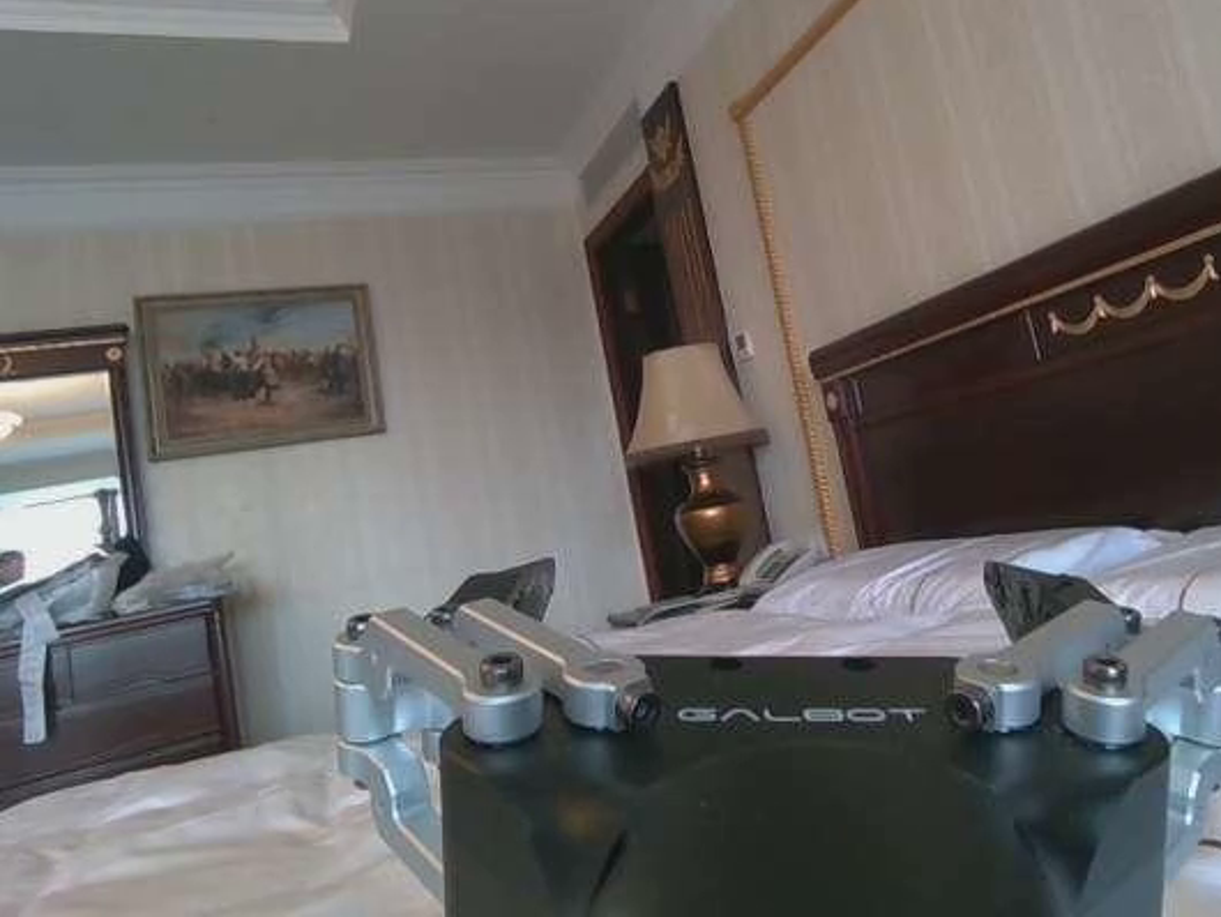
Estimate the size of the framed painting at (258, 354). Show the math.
Physical span ≈ 61.4 cm
Opposite edges: (251, 291), (268, 446)
Span in pixels = √((268 - 251)² + (446 - 291)²) = 156 px
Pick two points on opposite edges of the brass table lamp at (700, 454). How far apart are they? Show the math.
Physical span ≈ 61.0 cm
Opposite edges: (647, 358), (745, 535)
Span in pixels = √((745 - 647)² + (535 - 358)²) = 202 px
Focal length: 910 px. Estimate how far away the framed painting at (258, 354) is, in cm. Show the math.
Distance from the camera = focal length × physical span / span in pixels = 910 × 61.4 / 156 = 358.2 cm
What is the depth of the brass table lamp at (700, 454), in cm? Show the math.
Distance from the camera = focal length × physical span / span in pixels = 910 × 61.0 / 202 = 274.8 cm
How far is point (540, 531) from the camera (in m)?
3.783
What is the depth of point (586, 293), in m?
4.099
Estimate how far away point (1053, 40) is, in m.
1.656
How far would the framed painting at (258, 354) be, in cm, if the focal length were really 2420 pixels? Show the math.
Distance from the camera = focal length × physical span / span in pixels = 2420 × 61.4 / 156 = 952.5 cm
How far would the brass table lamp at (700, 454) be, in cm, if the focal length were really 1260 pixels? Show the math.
Distance from the camera = focal length × physical span / span in pixels = 1260 × 61.0 / 202 = 380.5 cm
